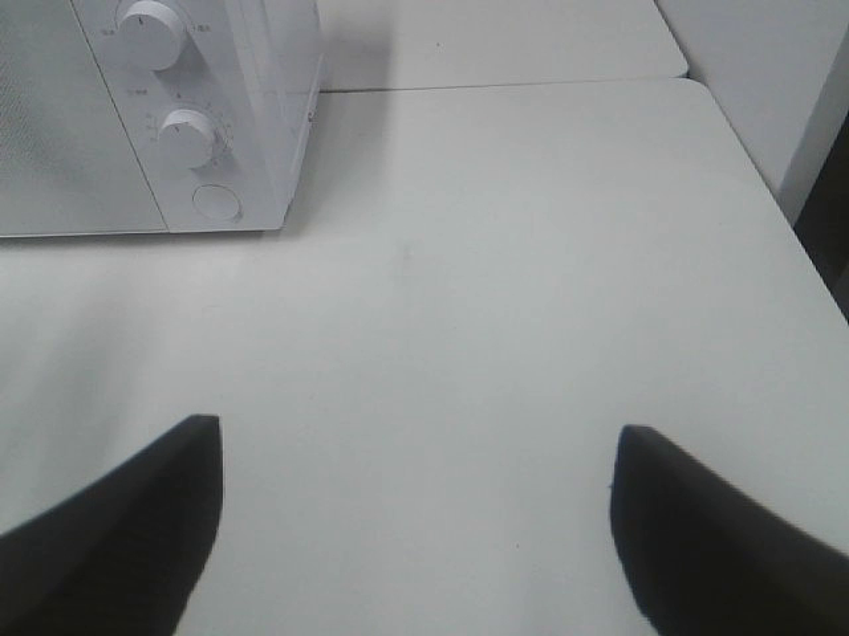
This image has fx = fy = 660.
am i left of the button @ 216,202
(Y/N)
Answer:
N
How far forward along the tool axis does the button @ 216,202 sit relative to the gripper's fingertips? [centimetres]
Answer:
40.1cm
